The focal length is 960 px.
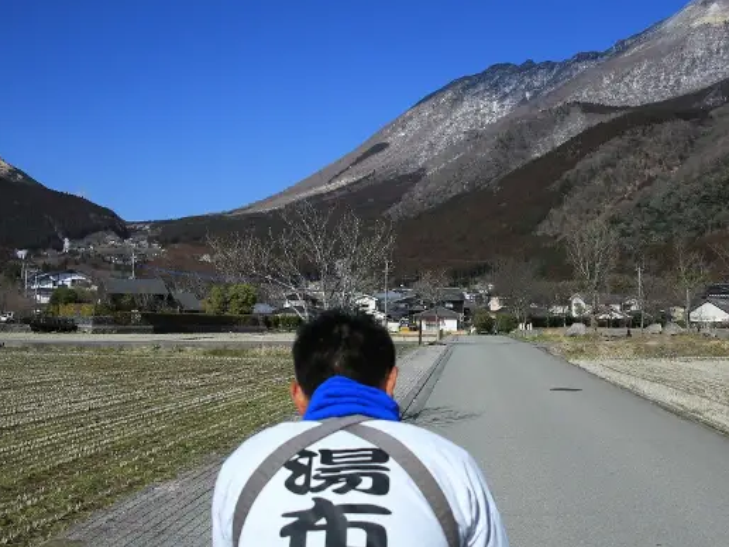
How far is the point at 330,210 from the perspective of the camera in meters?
26.0

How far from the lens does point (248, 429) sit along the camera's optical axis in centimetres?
1464

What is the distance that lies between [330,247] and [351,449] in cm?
1702

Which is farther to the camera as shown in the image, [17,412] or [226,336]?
[226,336]

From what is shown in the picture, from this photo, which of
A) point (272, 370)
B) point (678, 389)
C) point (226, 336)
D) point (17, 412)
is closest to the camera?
point (17, 412)

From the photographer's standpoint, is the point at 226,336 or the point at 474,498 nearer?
the point at 474,498

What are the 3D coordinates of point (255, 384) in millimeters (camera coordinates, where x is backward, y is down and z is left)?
(-25174, 2898, 2835)

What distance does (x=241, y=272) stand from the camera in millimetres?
20267

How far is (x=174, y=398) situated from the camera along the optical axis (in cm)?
2055

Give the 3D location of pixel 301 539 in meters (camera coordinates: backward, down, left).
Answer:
(-2.05, 0.57, 0.14)

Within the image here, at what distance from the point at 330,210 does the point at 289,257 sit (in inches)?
322

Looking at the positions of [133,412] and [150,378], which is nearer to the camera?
[133,412]

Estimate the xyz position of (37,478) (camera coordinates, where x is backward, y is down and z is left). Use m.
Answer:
(-9.91, 2.10, 3.34)

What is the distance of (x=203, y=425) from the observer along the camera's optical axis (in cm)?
1530

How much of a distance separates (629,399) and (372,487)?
2010 centimetres

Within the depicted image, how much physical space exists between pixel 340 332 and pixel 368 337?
3.0 inches

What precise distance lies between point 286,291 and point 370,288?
572cm

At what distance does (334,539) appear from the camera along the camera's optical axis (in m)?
2.02

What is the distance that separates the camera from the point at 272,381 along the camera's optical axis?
87.0 feet

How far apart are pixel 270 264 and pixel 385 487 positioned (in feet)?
52.0

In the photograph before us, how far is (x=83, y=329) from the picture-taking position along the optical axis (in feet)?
233

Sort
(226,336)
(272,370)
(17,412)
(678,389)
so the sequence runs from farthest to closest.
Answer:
(226,336) > (272,370) > (678,389) > (17,412)

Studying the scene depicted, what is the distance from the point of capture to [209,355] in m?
40.4
